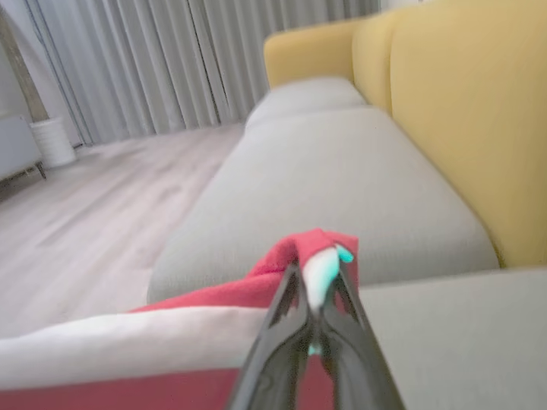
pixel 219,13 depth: 334 cm.
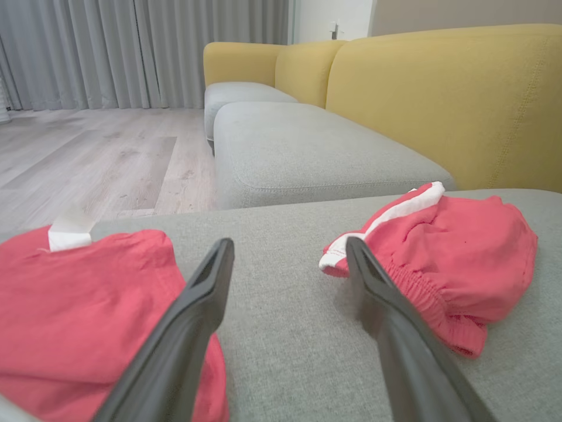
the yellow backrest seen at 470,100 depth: 69 cm.
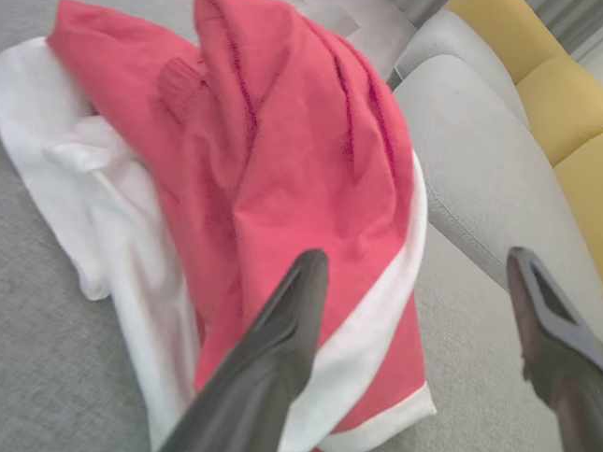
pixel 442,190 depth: 61 cm.
